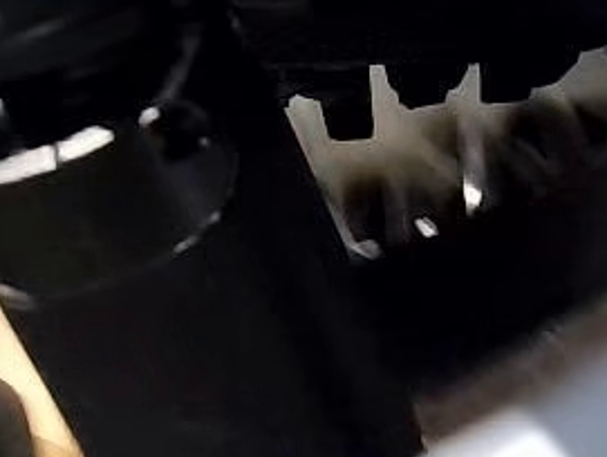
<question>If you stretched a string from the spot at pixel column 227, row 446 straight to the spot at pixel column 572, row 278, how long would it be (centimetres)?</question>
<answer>about 6.0 cm</answer>
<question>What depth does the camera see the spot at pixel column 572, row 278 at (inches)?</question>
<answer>about 4.0 in</answer>
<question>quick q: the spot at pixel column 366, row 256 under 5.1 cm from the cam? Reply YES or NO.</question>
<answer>NO</answer>
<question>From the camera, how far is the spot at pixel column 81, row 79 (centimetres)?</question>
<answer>about 6.2 cm</answer>
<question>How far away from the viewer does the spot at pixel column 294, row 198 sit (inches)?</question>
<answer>about 2.6 in</answer>
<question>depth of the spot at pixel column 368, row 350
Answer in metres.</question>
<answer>about 0.075 m</answer>
